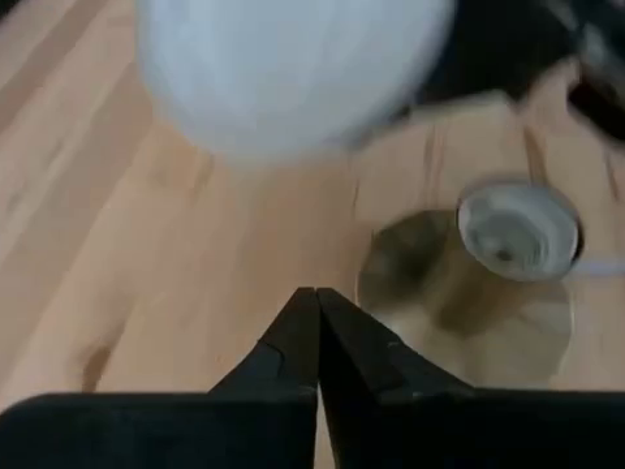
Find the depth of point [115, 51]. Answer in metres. About 0.320 m
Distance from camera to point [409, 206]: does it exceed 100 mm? Yes
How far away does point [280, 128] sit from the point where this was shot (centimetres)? About 10.8 cm
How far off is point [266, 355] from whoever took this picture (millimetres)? About 69 mm
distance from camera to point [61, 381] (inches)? About 7.6 in
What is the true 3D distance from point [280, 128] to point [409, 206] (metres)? About 0.149 m
